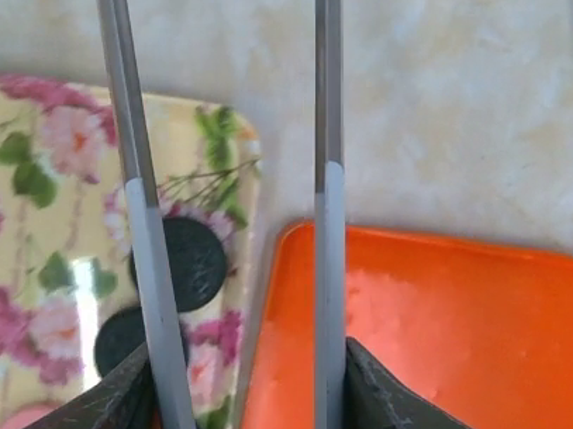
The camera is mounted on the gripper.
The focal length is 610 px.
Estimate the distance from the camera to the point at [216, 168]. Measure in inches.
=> 11.8 inches
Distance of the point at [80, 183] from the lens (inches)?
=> 11.4 inches
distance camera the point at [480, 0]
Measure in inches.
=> 12.4 inches
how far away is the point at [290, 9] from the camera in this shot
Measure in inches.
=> 11.9 inches
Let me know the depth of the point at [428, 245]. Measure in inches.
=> 12.5 inches
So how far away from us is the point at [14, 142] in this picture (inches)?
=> 11.2 inches
